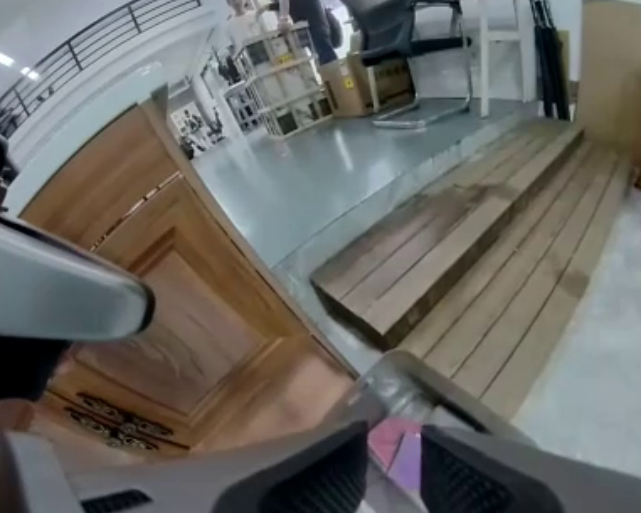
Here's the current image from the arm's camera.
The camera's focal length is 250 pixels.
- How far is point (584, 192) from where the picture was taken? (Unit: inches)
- 27.4 inches from the camera.
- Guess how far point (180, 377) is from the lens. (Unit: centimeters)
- About 30.9 centimeters from the camera.
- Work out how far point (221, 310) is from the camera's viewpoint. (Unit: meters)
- Close to 0.315 meters.
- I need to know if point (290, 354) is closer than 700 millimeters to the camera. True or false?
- true
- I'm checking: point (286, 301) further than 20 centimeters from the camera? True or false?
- true
